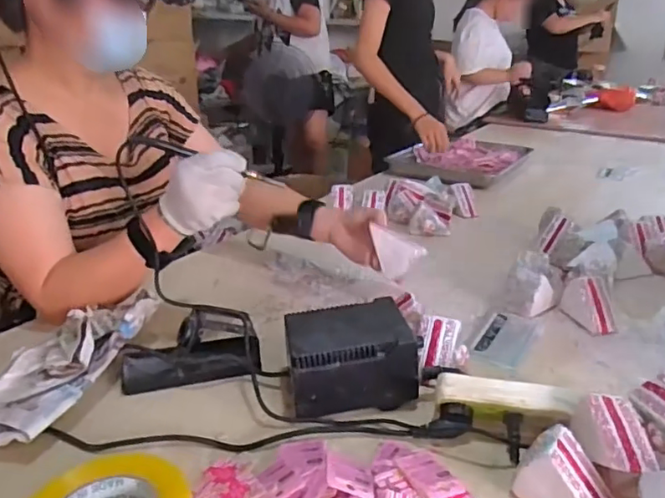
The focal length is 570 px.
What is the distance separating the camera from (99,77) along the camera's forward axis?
1009 millimetres

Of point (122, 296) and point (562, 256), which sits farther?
point (562, 256)

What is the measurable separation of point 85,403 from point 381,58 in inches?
61.66

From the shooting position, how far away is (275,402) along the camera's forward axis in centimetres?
68.5

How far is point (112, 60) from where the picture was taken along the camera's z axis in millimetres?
946

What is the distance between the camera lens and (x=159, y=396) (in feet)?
2.276

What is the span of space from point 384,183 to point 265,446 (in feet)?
3.154

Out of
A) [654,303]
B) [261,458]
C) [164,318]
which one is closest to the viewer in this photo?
[261,458]

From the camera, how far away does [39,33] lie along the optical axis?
35.99 inches

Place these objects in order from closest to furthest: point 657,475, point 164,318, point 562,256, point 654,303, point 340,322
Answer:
point 657,475
point 340,322
point 164,318
point 654,303
point 562,256

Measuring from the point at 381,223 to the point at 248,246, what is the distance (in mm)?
351

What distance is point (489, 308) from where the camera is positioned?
0.905 m

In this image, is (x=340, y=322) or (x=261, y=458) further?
(x=340, y=322)

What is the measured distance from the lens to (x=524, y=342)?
797 millimetres

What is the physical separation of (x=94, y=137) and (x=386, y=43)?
129.9cm

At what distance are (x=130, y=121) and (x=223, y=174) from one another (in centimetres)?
35.4

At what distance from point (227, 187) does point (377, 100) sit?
4.369 feet

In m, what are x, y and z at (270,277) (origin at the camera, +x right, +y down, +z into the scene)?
(-0.109, 0.051, 1.026)

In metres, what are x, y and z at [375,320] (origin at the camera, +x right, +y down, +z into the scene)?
(0.052, 0.086, 0.688)

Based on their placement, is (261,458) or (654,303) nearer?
(261,458)

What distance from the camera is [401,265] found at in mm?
853

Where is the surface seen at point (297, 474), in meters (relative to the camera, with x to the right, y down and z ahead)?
(-0.032, 0.207, 0.529)

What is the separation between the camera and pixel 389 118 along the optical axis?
6.517 feet
